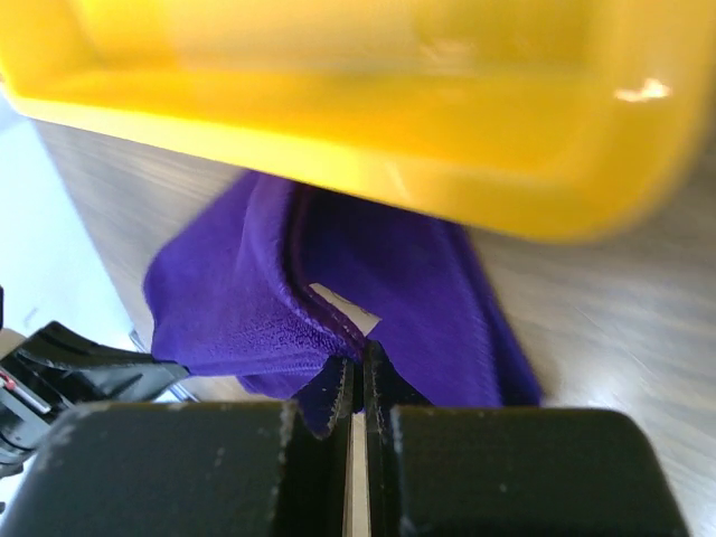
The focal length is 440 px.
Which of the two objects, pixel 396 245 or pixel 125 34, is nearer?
pixel 396 245

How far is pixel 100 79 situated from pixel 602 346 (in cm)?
31.0

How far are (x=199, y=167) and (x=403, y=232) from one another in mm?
167

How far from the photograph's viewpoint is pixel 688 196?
108 mm

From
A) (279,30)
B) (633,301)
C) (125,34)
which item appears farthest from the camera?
(125,34)

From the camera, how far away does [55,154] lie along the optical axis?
531mm

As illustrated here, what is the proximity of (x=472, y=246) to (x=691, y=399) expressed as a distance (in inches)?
3.30

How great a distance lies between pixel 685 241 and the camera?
0.113 m

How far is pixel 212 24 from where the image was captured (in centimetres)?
19.7

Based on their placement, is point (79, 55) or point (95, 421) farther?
point (79, 55)

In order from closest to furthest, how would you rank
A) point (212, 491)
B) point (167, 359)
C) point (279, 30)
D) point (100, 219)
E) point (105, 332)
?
point (212, 491), point (279, 30), point (167, 359), point (100, 219), point (105, 332)

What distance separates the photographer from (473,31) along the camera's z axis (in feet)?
0.388

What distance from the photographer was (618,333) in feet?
0.456

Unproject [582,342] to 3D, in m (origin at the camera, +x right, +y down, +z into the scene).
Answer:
(0.077, 0.024, 0.151)

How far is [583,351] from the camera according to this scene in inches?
5.99

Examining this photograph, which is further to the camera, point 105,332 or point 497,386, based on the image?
point 105,332

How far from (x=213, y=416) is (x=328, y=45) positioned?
0.150 metres

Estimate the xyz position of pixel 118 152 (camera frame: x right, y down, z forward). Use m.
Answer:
(-0.211, -0.106, 0.380)

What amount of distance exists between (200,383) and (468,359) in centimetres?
53.0

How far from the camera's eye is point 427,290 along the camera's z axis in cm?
18.5

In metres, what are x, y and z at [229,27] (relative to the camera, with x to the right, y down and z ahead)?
(-0.057, -0.107, 0.189)

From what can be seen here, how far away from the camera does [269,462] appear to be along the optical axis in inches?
1.45

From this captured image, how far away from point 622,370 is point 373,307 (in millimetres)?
104
